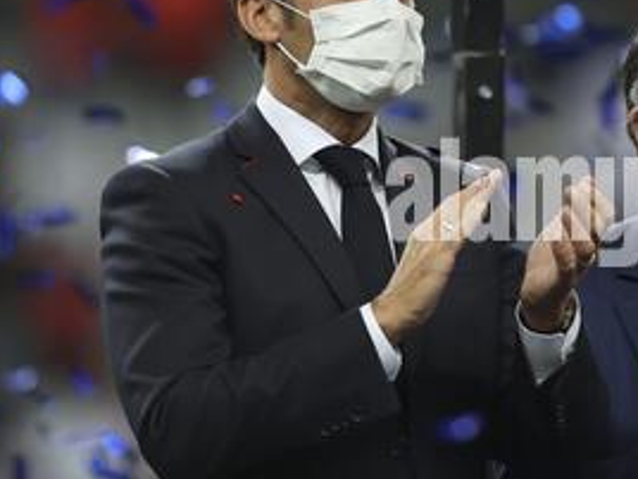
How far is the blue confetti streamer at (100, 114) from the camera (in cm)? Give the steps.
Edges: (81, 112), (124, 115)
Physical size ≈ 6.3 cm
Apparent size = √((124 - 81)² + (115 - 112)²) = 43 px
Focal length ≈ 3670 px
Distance = focal length · physical size / apparent size = 3670 · 6.3 / 43 = 537.7 cm
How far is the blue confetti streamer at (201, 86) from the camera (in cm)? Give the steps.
Edges: (184, 87), (214, 87)
Physical size ≈ 4.3 cm
Apparent size = 214 - 184 = 30 px
Distance = focal length · physical size / apparent size = 3670 · 4.3 / 30 = 526.0 cm
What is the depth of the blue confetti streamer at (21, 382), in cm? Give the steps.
Edges: (2, 380), (40, 380)
Physical size ≈ 5.9 cm
Apparent size = 40 - 2 = 38 px
Distance = focal length · physical size / apparent size = 3670 · 5.9 / 38 = 569.8 cm
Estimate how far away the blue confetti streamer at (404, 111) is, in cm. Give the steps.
Edges: (388, 106), (428, 115)
Physical size ≈ 5.8 cm
Apparent size = √((428 - 388)² + (115 - 106)²) = 41 px
Distance = focal length · physical size / apparent size = 3670 · 5.8 / 41 = 519.2 cm
